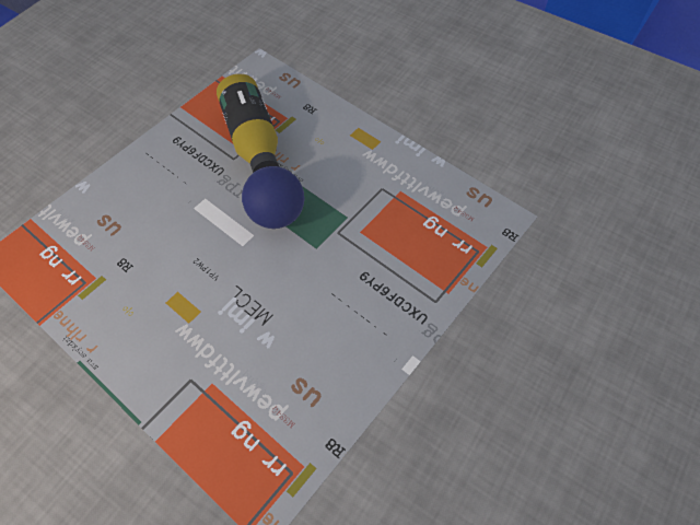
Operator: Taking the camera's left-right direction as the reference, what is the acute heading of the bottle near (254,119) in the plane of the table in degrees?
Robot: 70°
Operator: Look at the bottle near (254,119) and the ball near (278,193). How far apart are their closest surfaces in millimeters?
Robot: 13 mm
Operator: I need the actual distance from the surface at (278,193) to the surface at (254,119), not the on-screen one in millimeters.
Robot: 117 mm
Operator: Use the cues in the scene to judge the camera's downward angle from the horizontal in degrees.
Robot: 60°
